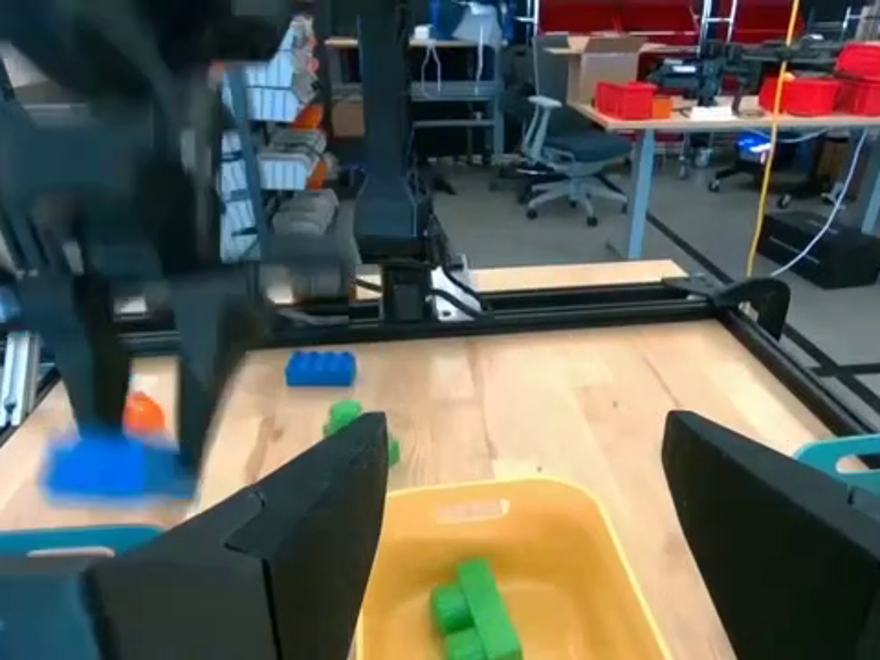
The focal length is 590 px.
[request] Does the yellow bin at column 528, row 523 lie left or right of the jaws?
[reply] right
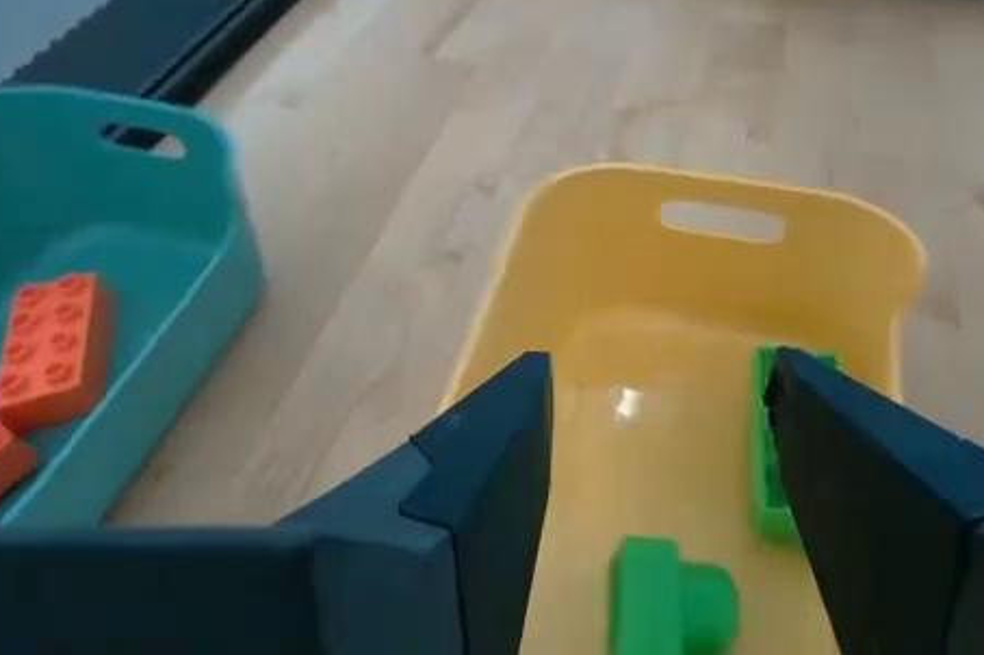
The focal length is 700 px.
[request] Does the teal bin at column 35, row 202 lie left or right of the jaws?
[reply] left
